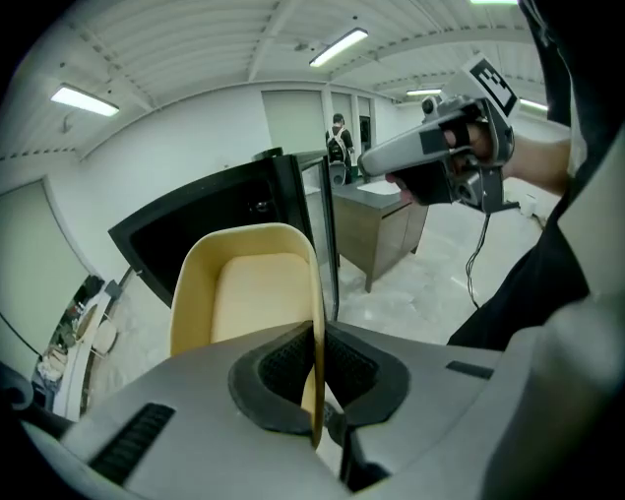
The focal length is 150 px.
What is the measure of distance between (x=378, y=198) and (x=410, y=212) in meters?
0.323

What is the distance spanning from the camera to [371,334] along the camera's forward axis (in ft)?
0.271

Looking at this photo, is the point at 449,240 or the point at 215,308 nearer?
the point at 215,308

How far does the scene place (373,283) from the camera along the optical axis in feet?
4.106

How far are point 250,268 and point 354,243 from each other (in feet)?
3.230

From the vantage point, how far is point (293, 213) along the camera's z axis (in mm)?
292

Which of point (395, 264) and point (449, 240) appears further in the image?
point (449, 240)

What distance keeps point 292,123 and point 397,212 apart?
3.447m

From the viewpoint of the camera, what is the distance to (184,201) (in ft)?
0.706

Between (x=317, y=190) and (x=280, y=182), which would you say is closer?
(x=280, y=182)

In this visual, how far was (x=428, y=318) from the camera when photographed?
897 mm

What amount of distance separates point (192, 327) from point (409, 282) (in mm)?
1474

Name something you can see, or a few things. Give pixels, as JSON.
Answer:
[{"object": "fridge", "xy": [210, 224]}]

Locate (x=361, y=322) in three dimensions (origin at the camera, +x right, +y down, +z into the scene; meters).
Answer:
(0.360, 0.534, 1.002)

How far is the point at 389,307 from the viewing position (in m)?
1.047

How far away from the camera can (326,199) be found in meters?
0.608

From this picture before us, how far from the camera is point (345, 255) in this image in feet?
4.068

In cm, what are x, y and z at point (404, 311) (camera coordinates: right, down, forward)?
(70.3, 47.7, 99.2)
